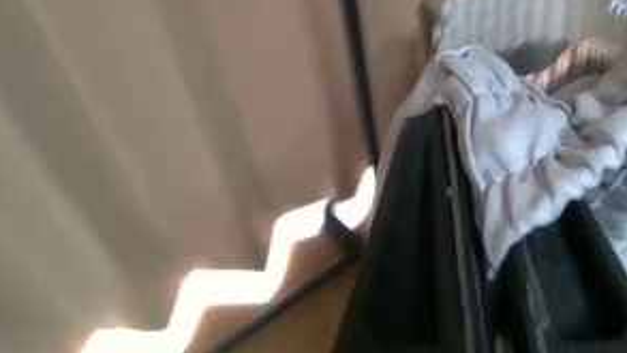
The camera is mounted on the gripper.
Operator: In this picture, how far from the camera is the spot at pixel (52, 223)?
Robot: Close to 0.937m.
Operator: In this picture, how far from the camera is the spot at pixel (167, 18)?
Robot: Close to 0.863m.
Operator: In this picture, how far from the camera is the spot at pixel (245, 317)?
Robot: Close to 1.174m.
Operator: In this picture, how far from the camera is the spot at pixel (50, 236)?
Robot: Close to 0.948m.
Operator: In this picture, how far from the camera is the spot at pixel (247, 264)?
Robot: Close to 1.200m.
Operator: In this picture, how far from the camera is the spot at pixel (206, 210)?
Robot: Close to 1.078m.
